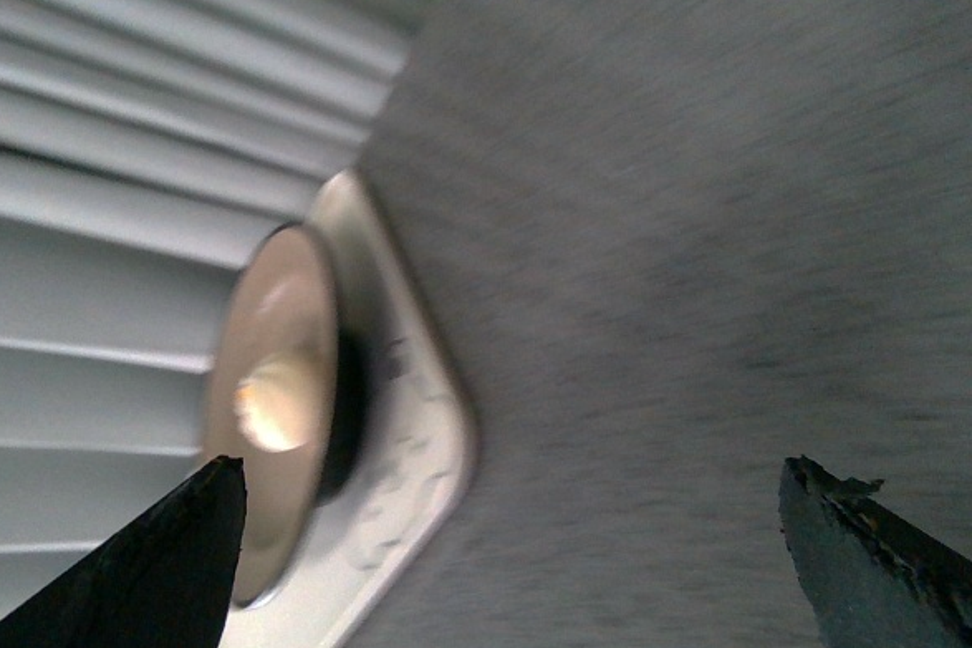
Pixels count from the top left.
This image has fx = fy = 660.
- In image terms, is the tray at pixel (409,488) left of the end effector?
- Yes
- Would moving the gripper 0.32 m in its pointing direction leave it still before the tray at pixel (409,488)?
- No
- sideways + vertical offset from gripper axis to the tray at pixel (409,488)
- 0.024 m to the left and 0.156 m down
